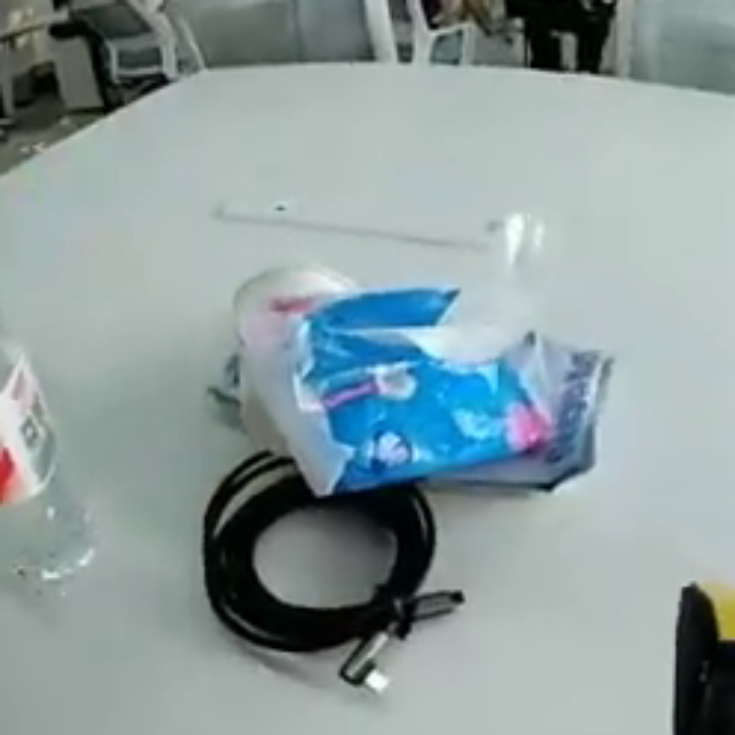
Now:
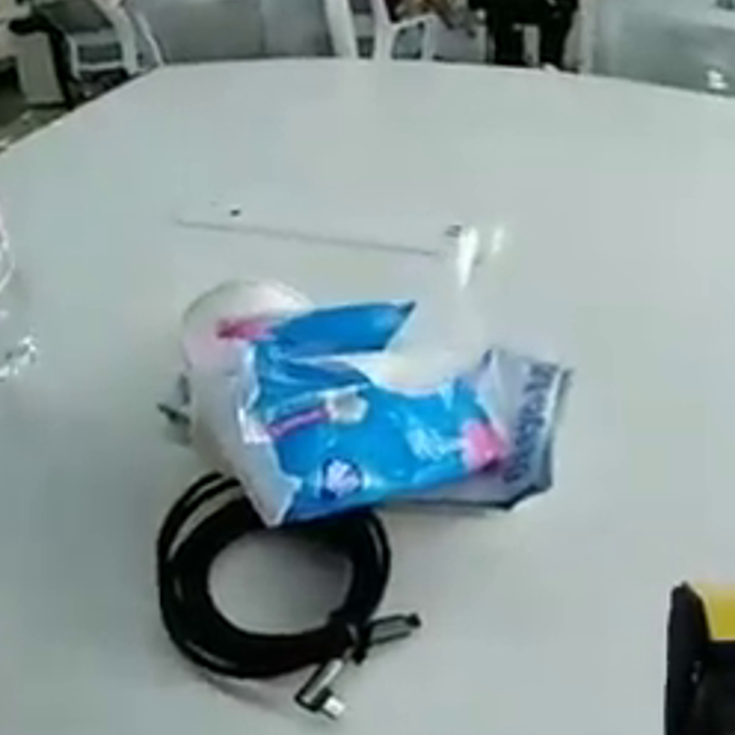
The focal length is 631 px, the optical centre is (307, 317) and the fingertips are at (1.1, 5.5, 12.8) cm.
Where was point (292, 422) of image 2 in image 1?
[343, 395]
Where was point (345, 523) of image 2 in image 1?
[392, 496]
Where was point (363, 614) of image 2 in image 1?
[408, 589]
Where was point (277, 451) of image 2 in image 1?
[329, 422]
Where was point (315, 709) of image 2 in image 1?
[357, 683]
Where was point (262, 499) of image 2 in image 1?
[313, 469]
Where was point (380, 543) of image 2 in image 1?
[425, 519]
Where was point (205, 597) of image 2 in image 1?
[251, 571]
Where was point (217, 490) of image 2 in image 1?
[266, 468]
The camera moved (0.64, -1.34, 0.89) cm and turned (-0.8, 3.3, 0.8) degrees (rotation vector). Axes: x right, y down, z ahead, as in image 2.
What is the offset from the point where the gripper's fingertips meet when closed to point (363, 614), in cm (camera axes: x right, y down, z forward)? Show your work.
Match in image 1: (408, 589)
Lens distortion: too large to triangulate
Estimated depth ≈ 23.9 cm
Right of the camera ≈ 2.3 cm
Down from the camera ≈ 12.3 cm
From the fingertips = (right, down, depth) − fingertips = (2.3, 12.3, 23.9) − (1.1, 5.5, 12.8) = (1.2, 6.8, 11.1) cm
Between the fingers? no
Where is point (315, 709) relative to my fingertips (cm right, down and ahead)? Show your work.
Match in image 1: (357, 683)
Lens distortion: too large to triangulate
Estimated depth ≈ 21.5 cm
Right of the camera ≈ 0.3 cm
Down from the camera ≈ 15.6 cm
From the fingertips = (right, down, depth) − fingertips = (0.3, 15.6, 21.5) − (1.1, 5.5, 12.8) = (-0.8, 10.1, 8.7) cm
Between the fingers? no
